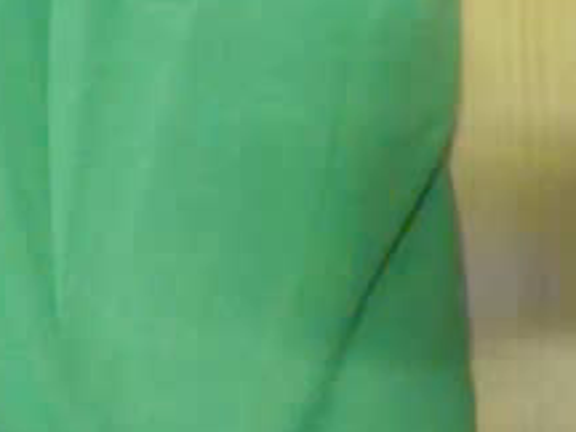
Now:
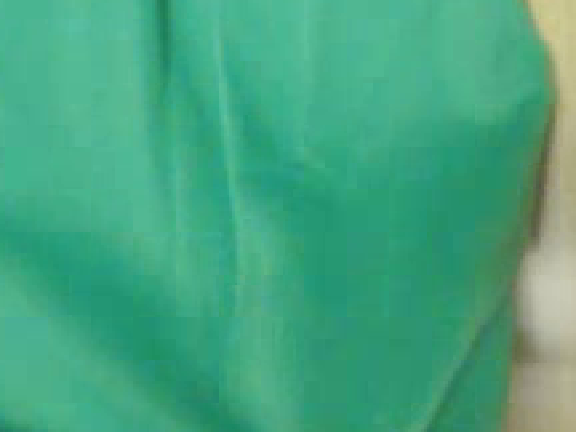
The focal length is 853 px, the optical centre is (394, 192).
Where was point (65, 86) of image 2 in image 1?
out of view
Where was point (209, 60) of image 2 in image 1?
out of view
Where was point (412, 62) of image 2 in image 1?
out of view
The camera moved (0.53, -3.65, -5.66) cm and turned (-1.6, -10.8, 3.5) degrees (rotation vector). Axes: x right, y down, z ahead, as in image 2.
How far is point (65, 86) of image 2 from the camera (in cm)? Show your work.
In image 1: out of view, so can't triangulate
Depth ~ 21.6 cm
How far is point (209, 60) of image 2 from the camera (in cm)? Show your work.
In image 1: out of view, so can't triangulate
Depth ~ 21.0 cm
